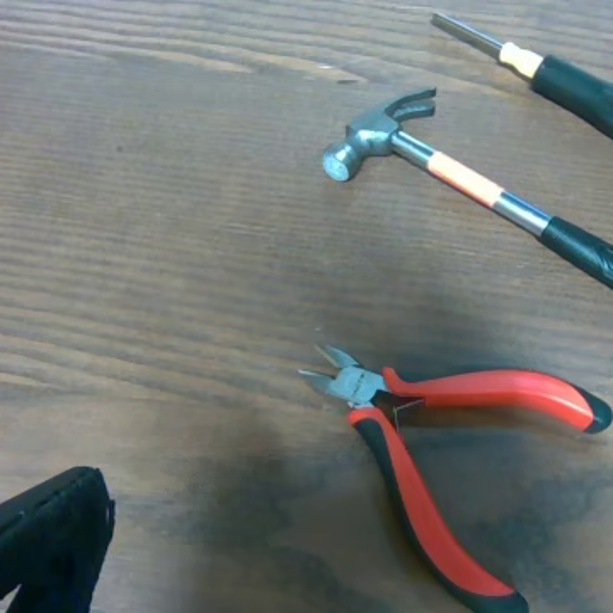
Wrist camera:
Input: The red pliers near [492, 389] lands on which side, right or left, if the image is flipped top-to-bottom?
Output: Right
Input: To approach the red pliers near [492, 389], should a gripper at the image's centre head right or left in the picture?
Output: Right
